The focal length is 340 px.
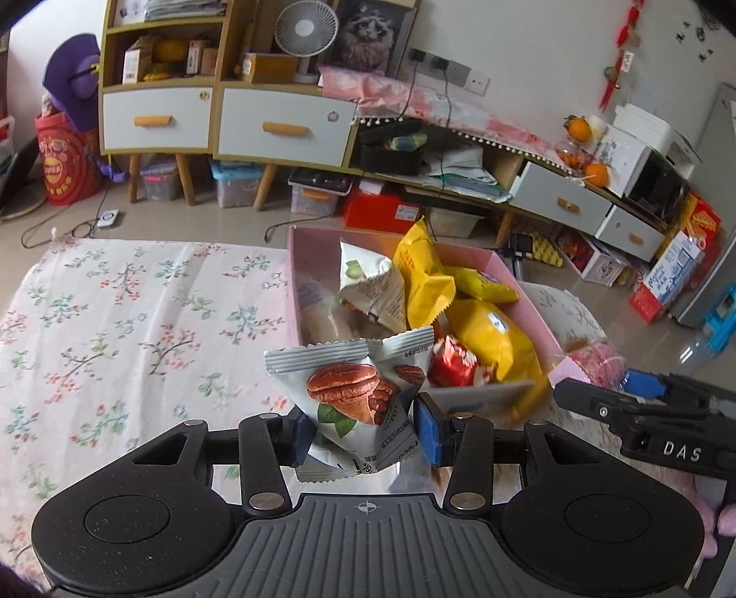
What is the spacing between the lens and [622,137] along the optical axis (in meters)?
0.963

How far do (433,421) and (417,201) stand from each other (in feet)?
3.345

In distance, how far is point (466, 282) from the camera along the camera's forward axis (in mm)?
362

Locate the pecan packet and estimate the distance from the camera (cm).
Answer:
(363, 395), 12.2 cm

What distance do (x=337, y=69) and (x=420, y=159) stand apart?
1.237 feet

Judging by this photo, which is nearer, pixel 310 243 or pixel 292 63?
pixel 310 243

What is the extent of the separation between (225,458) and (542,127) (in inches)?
58.35

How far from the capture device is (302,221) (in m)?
1.025

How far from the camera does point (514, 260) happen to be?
105.8 centimetres

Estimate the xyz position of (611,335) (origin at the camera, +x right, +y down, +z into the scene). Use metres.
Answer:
(0.932, 0.065, 1.083)

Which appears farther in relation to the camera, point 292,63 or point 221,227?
point 221,227

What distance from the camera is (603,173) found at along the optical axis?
1040 millimetres

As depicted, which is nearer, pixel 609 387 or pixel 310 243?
pixel 609 387

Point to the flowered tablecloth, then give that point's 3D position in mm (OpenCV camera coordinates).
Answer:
(115, 331), at (-222, 12, 240)

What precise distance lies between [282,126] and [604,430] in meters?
0.943

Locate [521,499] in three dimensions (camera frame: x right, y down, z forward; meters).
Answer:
(0.031, 0.036, 0.057)

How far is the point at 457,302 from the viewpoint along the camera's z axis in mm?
323

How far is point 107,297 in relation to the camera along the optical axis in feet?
0.854

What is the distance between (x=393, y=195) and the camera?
1019 millimetres
